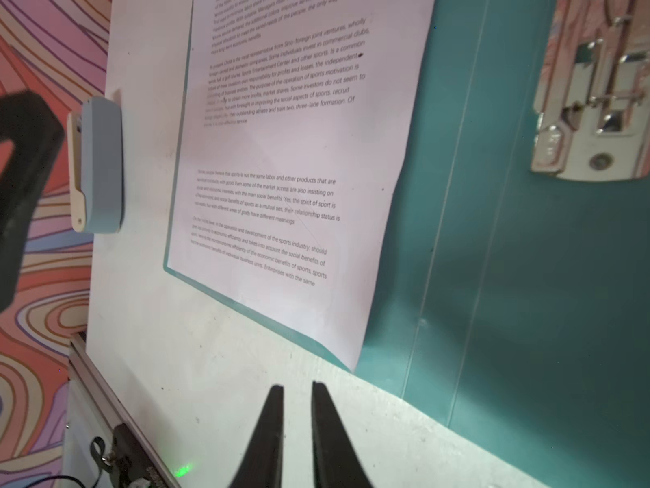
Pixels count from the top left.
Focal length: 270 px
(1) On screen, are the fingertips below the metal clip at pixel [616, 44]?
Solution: yes
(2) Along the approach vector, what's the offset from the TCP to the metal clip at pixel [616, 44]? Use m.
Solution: 0.047 m
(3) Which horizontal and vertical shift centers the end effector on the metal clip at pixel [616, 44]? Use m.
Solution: 0.109 m right / 0.102 m up
